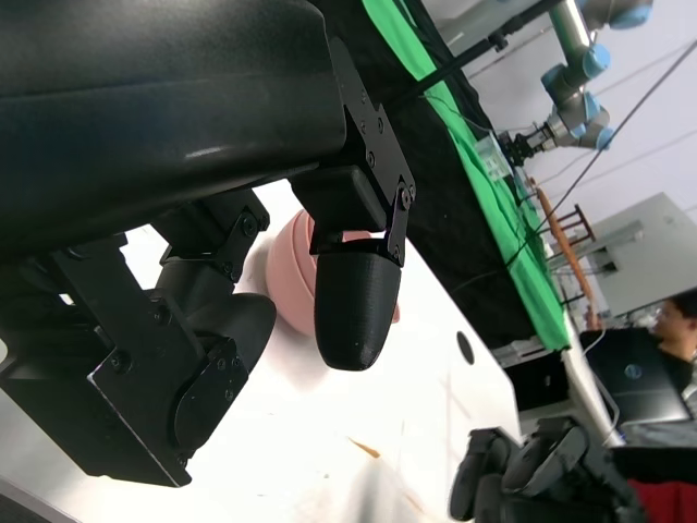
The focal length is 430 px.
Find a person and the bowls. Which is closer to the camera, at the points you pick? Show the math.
Person: pixel (675, 327), depth ≈ 144.1 cm
Bowls: pixel (285, 268), depth ≈ 32.4 cm
Comparison: 32.4 < 144.1
Closer to the camera: bowls
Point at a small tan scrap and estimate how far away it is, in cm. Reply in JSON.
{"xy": [365, 449], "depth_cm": 37.6}
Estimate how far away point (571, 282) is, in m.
1.426
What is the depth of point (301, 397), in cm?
33.9
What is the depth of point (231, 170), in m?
0.070
